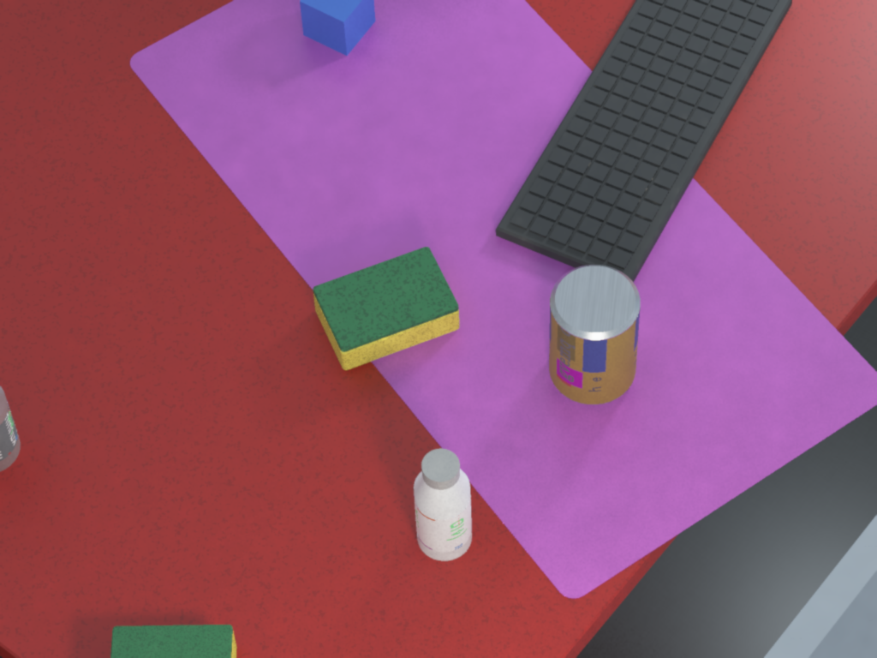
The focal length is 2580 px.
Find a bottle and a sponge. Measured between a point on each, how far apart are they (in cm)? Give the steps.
Bottle: pixel (443, 506), depth ≈ 203.4 cm
Sponge: pixel (386, 308), depth ≈ 219.8 cm
Gap across the image ≈ 16.5 cm
Depth gap = 219.8 - 203.4 = 16.4 cm
Total distance = sqrt(gap across the image^2 + depth gap^2) = sqrt(16.5^2 + 16.4^2) = 23.3 cm
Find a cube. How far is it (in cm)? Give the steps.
Position in the image: (337, 21)
Edge pixels: (302, 27), (369, 27)
Size in the image = 369 - 302 = 67 px
Real size ≈ 6.2 cm
Distance from the camera = focal length * real size / size in the image = 2580 * 6.2 / 67 = 238.7 cm
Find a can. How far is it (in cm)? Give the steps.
Position in the image: (593, 334)
Edge pixels: (550, 334), (637, 335)
Size in the image = sqrt((637 - 550)^2 + (335 - 334)^2) = 87 px
Real size ≈ 7.2 cm
Distance from the camera = focal length * real size / size in the image = 2580 * 7.2 / 87 = 213.5 cm
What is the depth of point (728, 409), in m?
2.176
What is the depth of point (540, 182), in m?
2.289
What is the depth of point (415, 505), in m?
2.058
